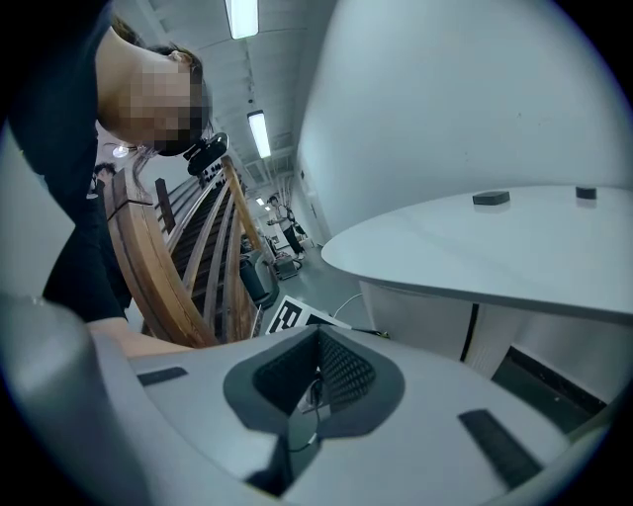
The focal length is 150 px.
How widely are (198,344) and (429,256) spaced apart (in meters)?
0.862

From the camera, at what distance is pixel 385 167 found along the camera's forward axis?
857 mm

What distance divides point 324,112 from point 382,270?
1707 millimetres

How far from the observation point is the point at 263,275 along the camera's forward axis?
1887mm

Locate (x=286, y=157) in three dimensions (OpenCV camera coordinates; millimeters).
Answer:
(-789, -2279, 3259)

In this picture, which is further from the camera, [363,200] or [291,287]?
[291,287]

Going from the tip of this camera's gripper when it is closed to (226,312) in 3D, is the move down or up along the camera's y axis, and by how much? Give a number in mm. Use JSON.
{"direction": "down", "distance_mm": 421}

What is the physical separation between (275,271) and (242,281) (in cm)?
96.6

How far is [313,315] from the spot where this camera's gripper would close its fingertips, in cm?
5.6

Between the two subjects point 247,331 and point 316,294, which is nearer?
point 247,331

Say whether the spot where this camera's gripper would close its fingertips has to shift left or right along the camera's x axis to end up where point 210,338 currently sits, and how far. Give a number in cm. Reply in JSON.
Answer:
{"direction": "left", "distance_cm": 52.0}

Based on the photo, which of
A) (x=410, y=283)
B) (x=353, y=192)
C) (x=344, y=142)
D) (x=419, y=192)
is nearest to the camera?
(x=410, y=283)

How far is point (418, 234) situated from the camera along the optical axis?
8.51 inches

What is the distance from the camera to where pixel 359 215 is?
1520 mm

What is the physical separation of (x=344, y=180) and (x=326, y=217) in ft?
4.295

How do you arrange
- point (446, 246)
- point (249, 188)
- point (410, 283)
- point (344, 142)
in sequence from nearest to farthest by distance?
1. point (410, 283)
2. point (446, 246)
3. point (344, 142)
4. point (249, 188)

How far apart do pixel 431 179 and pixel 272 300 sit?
2.028 m

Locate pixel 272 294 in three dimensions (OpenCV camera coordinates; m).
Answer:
(-0.629, 0.593, 1.943)

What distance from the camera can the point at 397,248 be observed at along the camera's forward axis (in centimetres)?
19.6

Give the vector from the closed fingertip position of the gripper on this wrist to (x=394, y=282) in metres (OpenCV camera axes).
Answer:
(0.075, -0.024, 0.019)

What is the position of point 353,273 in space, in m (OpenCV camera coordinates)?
(0.041, 0.026, 0.170)

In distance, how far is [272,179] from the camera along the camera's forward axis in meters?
4.018

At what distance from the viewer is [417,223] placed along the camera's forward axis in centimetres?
27.2

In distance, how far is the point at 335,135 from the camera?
121.5 cm

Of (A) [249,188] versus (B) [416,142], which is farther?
(A) [249,188]

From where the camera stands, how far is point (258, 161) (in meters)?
2.876

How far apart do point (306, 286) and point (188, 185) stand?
4083 millimetres
